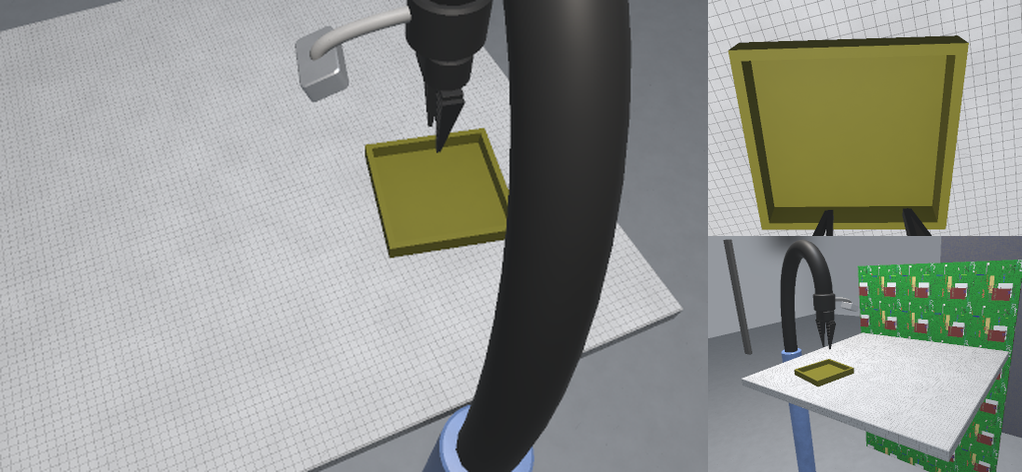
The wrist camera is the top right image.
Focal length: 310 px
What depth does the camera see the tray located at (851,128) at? The depth is 0.246 metres.
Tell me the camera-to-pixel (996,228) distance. The camera is 0.303 metres from pixel (996,228).
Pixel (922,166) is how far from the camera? Looks like 0.265 metres.
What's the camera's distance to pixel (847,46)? Looks like 0.197 metres.
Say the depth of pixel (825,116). I'd say 0.241 metres.
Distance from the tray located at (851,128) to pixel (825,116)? 0.023 metres
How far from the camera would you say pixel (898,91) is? Approximately 0.233 metres.
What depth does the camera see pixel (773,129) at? Roughly 0.244 metres from the viewpoint.
